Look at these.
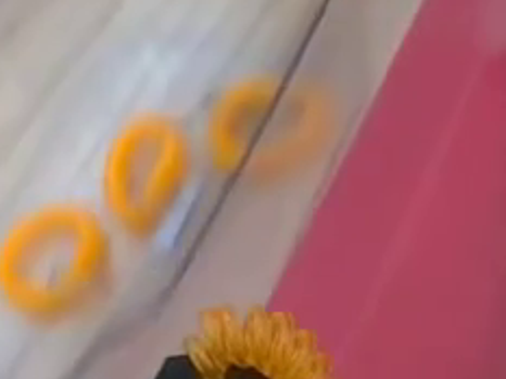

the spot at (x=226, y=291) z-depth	293 mm
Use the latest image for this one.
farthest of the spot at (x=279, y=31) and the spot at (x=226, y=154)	the spot at (x=279, y=31)
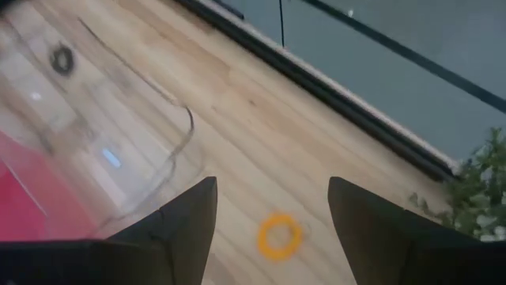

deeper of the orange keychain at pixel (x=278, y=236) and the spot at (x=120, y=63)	the spot at (x=120, y=63)
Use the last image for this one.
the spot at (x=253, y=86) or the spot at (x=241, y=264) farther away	the spot at (x=253, y=86)
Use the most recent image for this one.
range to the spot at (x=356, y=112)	351 mm
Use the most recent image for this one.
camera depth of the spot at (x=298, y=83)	383 mm
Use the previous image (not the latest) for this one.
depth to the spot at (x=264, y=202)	317 mm
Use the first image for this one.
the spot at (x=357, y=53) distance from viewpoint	364 mm
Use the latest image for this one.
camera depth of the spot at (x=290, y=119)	364 mm
